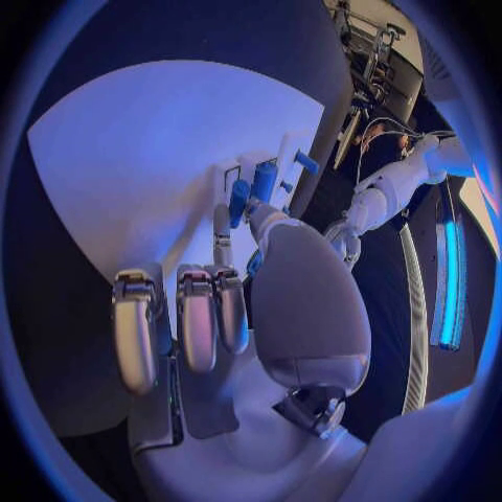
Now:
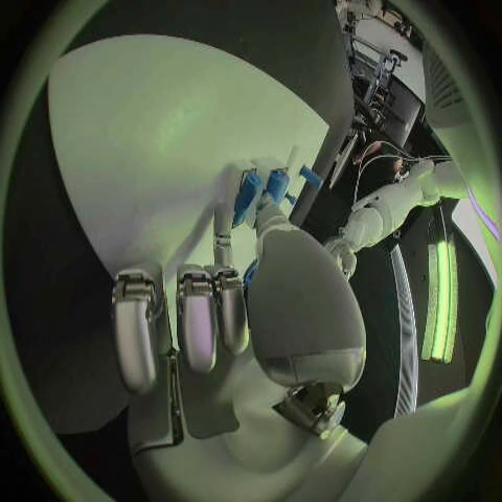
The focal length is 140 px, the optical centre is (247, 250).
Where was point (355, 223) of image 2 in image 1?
[358, 205]
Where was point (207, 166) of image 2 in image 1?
[190, 173]
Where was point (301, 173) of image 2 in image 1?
[296, 159]
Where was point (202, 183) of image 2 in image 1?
[187, 189]
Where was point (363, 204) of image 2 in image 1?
[366, 185]
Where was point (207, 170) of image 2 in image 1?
[190, 176]
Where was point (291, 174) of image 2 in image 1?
[281, 164]
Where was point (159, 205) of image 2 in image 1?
[148, 216]
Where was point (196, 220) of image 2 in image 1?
[186, 222]
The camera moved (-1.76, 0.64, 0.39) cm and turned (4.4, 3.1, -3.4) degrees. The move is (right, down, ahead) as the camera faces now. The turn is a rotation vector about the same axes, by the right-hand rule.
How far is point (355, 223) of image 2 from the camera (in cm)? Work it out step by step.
Same point in image 1: (358, 205)
Lens distortion: too large to triangulate
Depth ≈ 33.0 cm
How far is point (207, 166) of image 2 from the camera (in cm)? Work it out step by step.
Same point in image 1: (190, 173)
Lens distortion: too large to triangulate
Depth ≈ 9.5 cm
